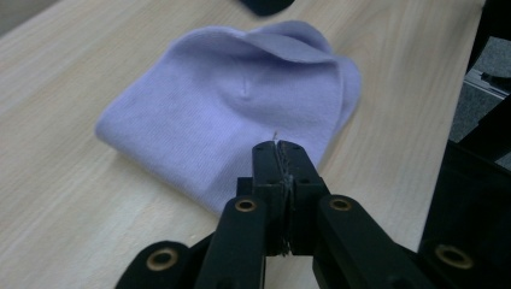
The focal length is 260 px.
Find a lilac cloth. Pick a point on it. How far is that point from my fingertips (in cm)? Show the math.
Where the fingertips would meet: pixel (277, 161), depth ≈ 11.4 cm
Lilac cloth: pixel (239, 88), depth ≈ 12.6 cm
Ahead = object depth - fingertip depth = 12.6 - 11.4 = 1.2 cm
Right of the fingertips ≈ -1.7 cm
Down from the fingertips ≈ -3.5 cm
Straight-line distance = √(ahead² + right² + down²) = √(1.2² + (-1.7)² + (-3.5)²) = 4.1 cm
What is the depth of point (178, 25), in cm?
15.7
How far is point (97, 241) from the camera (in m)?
0.101
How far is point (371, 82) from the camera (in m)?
0.157
